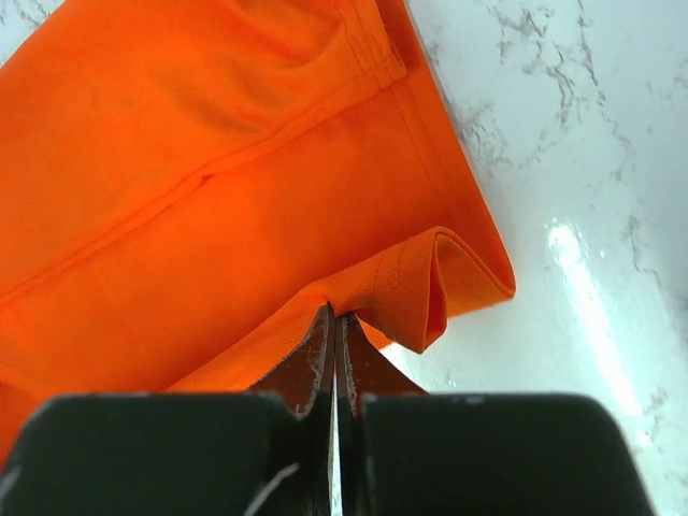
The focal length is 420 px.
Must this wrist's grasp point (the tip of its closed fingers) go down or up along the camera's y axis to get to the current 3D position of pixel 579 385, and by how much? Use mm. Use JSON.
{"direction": "down", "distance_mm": 32}

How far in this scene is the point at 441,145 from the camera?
175mm

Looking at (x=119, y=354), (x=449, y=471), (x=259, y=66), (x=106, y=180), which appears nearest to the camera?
(x=449, y=471)

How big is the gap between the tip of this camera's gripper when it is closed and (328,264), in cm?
5.7

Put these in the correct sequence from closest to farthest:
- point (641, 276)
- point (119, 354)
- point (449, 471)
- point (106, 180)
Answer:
point (449, 471) < point (641, 276) < point (106, 180) < point (119, 354)

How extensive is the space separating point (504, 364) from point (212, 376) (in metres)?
0.152

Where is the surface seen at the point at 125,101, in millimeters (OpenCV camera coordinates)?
(-119, -86, 228)

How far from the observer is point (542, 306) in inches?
6.84

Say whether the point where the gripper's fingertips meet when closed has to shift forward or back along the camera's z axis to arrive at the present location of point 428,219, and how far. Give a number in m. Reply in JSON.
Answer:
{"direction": "forward", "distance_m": 0.034}

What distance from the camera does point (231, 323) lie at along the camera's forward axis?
23.2 cm

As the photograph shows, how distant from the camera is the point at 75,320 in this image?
0.907ft

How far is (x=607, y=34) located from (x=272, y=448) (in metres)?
0.180

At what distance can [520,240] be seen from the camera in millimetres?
172

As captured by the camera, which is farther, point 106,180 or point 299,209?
point 106,180

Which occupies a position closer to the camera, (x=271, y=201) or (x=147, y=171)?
(x=271, y=201)

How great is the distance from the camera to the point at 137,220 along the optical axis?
0.785 ft

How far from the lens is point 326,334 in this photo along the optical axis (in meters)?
0.115

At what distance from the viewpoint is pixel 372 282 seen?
14.1 cm

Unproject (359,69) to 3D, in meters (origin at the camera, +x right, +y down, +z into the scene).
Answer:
(0.008, -0.081, 0.178)

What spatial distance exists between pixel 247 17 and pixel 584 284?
186 millimetres

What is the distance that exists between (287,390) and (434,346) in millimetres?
128

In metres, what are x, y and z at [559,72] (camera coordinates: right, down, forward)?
(0.082, -0.070, 0.157)

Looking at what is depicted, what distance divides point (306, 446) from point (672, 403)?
18.0 cm

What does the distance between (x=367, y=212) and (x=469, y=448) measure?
16.4cm

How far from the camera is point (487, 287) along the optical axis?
0.565 feet

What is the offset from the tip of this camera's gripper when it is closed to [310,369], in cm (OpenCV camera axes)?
(-0.5, 0.3, -5.9)
